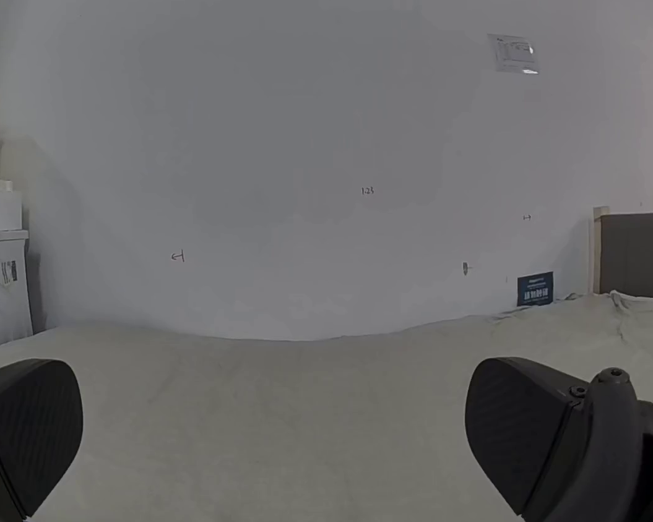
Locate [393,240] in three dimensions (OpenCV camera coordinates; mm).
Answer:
(224, -62, 1159)

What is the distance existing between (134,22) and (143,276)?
0.998 metres

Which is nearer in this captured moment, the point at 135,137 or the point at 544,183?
the point at 135,137

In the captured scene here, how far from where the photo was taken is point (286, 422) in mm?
615

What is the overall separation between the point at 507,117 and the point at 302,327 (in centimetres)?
105.7

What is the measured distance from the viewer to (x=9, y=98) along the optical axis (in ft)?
3.233

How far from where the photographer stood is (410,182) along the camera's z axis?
1141 millimetres

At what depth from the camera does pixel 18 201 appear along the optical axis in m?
0.964

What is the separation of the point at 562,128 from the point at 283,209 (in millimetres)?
1153

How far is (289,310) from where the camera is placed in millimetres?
1161

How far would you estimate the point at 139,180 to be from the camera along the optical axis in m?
1.079

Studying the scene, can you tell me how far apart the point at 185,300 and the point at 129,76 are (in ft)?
2.816

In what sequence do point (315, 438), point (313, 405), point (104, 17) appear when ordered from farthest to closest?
point (104, 17)
point (313, 405)
point (315, 438)

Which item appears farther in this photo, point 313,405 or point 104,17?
point 104,17

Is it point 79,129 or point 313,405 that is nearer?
point 313,405

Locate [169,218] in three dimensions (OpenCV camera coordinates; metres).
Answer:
(-0.529, -0.134, 1.103)

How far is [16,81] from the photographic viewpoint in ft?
3.206

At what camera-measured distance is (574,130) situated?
1.162m

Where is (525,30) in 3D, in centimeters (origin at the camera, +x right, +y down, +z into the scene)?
(87.4, -88.5, 109.9)

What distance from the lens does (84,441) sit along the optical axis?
0.448 metres

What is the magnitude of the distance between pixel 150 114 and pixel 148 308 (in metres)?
0.700

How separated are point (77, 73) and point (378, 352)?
1.491 metres

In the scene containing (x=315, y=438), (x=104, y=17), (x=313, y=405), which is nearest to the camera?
(x=315, y=438)
